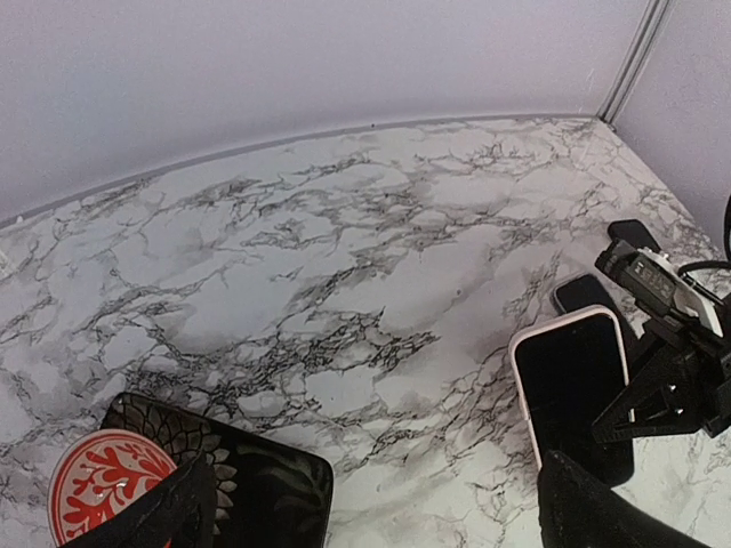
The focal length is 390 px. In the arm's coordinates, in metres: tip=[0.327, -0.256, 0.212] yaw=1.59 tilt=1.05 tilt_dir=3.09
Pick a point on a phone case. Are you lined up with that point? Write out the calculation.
Phone case: pixel (569, 319)
Spot straight below the gripper: (347, 507)
Error right in the image: about 0.134 m
Error up in the image: about 0.098 m
Image right, in the arm's axes = (cos(yaw), sin(yaw)) = (cos(1.59), sin(1.59)) = (-0.019, 1.000)
Image up, in the arm's axes = (-sin(yaw), cos(yaw)) = (-1.000, -0.019)
Move = error right * image right + error up * image up = 0.134 * (-0.019, 1.000) + 0.098 * (-1.000, -0.019) = (-0.101, 0.132) m
Goal = tip + move = (0.327, -0.256) + (-0.101, 0.132) = (0.226, -0.124) m
Length of the move = sqrt((-0.101)^2 + 0.132^2) = 0.166 m
Lined up (within 0.02 m)? 0.166 >= 0.02, so no
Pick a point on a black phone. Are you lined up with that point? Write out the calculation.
Black phone: pixel (583, 291)
Spot straight below the gripper: (347, 507)
Error right in the image: about 0.249 m
Error up in the image: about 0.196 m
Image right, in the arm's axes = (cos(yaw), sin(yaw)) = (cos(1.59), sin(1.59)) = (-0.019, 1.000)
Image up, in the arm's axes = (-sin(yaw), cos(yaw)) = (-1.000, -0.019)
Move = error right * image right + error up * image up = 0.249 * (-0.019, 1.000) + 0.196 * (-1.000, -0.019) = (-0.201, 0.245) m
Goal = tip + move = (0.327, -0.256) + (-0.201, 0.245) = (0.126, -0.011) m
Length of the move = sqrt((-0.201)^2 + 0.245^2) = 0.317 m
Lined up (within 0.02 m)? 0.317 >= 0.02, so no
